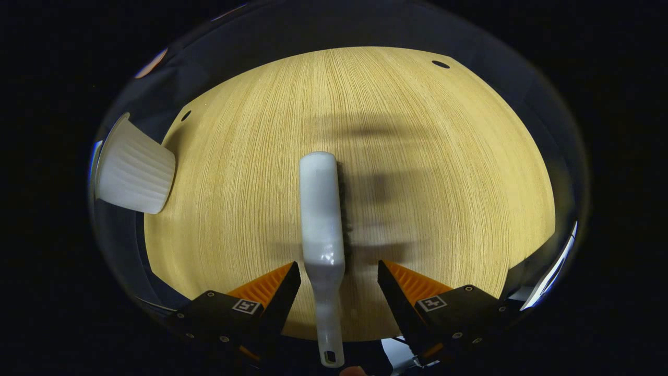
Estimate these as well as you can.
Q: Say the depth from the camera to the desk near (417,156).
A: around 7.6 in
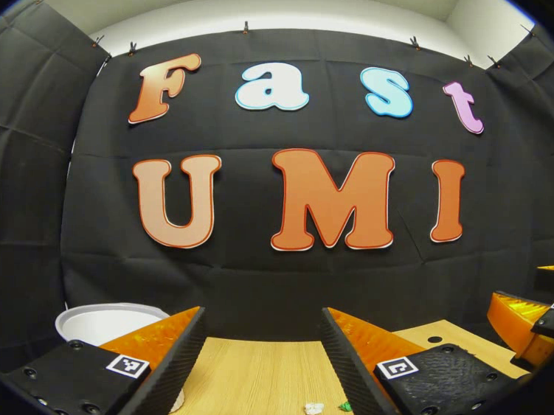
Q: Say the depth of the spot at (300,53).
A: around 25.1 in
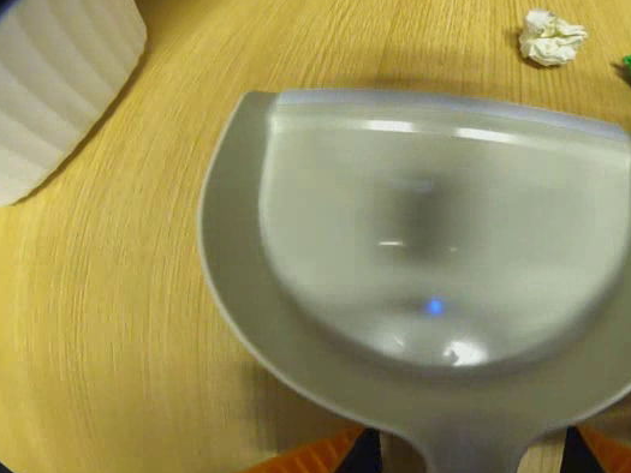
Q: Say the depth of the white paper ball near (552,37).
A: around 7.2 in
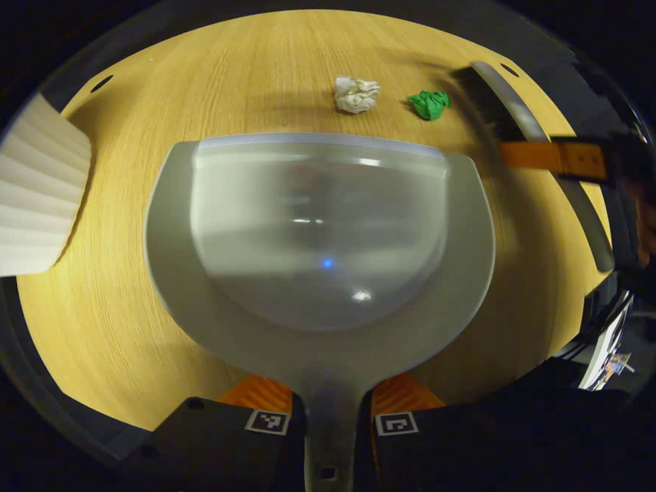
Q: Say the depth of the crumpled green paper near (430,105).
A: around 7.3 in
